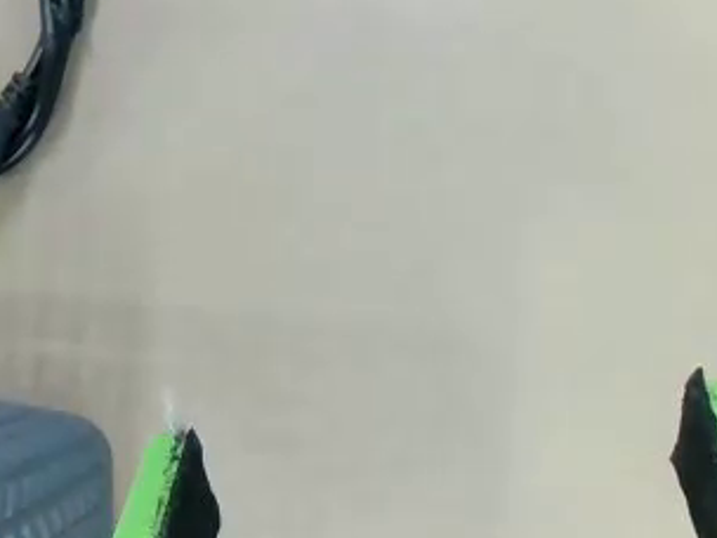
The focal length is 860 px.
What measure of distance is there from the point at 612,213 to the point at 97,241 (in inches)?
8.23

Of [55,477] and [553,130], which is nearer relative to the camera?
[55,477]

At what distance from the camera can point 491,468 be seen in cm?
33.1

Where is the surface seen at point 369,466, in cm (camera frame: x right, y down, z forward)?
(0.5, 7.9, 33.6)

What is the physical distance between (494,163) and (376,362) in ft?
0.29

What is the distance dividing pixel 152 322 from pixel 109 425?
0.05 m

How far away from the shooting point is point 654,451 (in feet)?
1.06

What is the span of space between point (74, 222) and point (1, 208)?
0.121 ft

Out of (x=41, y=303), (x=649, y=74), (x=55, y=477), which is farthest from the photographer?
(x=41, y=303)

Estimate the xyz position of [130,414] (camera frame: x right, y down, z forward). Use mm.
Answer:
(-95, 61, 346)

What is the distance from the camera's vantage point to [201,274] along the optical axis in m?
0.34

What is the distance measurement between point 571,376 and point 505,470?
0.04m

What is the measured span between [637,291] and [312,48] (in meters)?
0.16

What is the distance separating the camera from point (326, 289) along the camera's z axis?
13.25 inches

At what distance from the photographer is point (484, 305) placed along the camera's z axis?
1.083ft

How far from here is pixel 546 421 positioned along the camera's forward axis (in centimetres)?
32.9

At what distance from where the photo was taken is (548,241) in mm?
327

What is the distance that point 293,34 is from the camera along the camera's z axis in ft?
1.10

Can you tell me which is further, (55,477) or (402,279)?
(402,279)

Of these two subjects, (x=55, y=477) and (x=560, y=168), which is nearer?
(x=55, y=477)

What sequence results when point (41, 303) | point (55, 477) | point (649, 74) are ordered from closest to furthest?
point (55, 477), point (649, 74), point (41, 303)

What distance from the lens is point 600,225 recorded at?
1.066 ft

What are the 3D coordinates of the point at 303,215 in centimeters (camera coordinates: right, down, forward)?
(-2.2, -2.1, 33.7)
